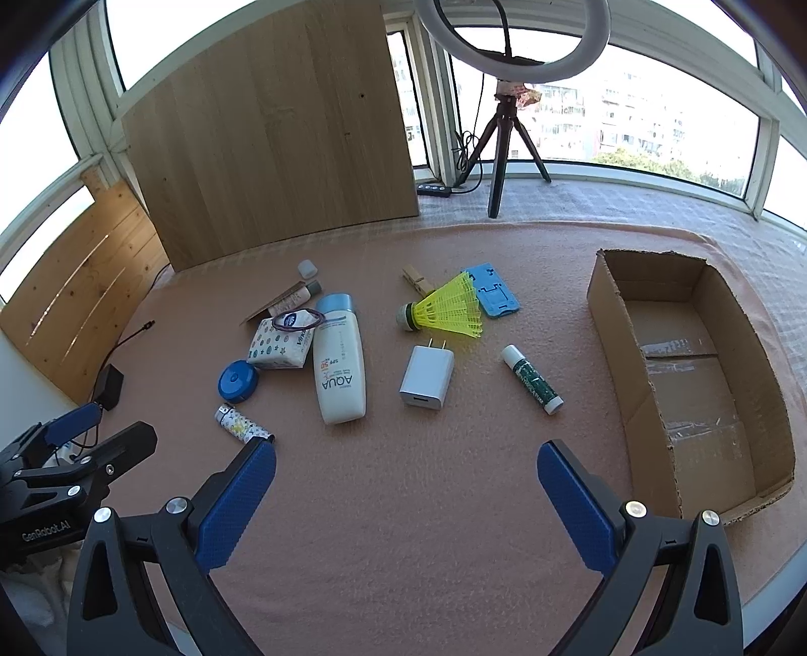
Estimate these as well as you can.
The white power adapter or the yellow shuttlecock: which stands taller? The yellow shuttlecock.
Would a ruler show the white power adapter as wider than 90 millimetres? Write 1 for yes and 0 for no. 0
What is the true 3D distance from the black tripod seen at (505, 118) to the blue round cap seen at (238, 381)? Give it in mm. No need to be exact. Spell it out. Four hundred ninety-four millimetres.
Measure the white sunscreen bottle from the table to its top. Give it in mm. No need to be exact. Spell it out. Twenty-eight millimetres.
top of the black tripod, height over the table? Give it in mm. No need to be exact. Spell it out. One hundred sixty-nine millimetres.
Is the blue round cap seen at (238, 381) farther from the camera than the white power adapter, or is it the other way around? The blue round cap.
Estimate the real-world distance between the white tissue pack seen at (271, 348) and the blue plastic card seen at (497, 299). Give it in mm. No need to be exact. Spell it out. Two hundred thirty-one millimetres.
